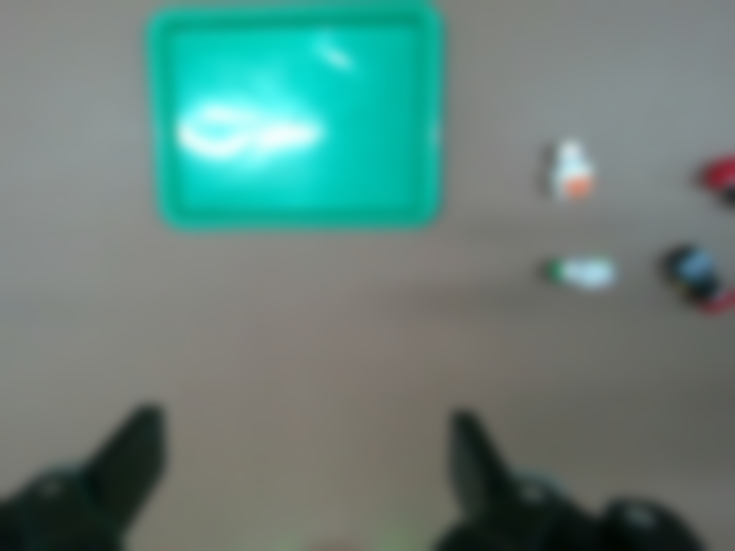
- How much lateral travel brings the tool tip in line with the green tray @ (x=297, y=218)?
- left 40 mm
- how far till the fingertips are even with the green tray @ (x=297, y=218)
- 437 mm
